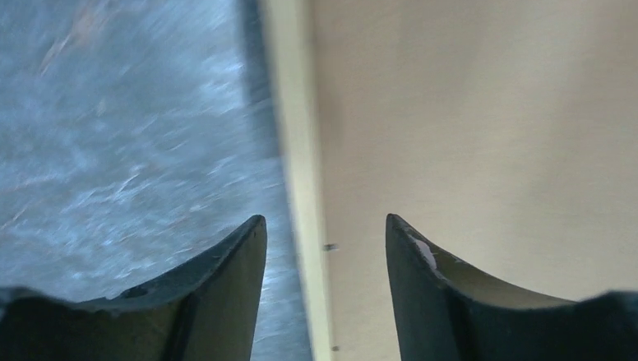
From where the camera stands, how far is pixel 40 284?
23.7cm

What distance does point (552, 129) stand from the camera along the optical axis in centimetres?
19.5

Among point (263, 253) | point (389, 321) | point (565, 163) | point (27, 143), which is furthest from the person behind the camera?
point (389, 321)

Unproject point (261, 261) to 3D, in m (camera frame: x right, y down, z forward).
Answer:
(-0.022, 0.031, 0.136)

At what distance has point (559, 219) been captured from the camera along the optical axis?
239mm

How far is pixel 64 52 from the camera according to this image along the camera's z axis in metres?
0.15

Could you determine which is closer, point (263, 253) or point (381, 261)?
point (263, 253)

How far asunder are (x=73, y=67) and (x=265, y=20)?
0.288 feet

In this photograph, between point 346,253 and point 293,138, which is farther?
point 346,253

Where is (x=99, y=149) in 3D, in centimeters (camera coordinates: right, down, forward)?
(-11.2, -1.6, 18.3)

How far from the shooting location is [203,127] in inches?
7.14

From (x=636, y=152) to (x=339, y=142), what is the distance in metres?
0.18

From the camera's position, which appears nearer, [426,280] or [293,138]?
[426,280]

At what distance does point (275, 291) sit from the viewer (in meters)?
0.26

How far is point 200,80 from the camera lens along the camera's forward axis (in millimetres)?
167

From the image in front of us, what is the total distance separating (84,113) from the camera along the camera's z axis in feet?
0.56

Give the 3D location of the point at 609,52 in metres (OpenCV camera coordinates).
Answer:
(0.146, -0.064, 0.171)

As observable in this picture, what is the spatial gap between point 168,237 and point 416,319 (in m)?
0.17

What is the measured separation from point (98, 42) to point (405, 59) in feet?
0.45

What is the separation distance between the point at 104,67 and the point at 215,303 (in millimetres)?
133

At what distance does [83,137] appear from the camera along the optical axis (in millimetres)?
179

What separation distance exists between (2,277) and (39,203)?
0.243 feet

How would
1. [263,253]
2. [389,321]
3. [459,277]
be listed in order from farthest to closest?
[389,321], [263,253], [459,277]
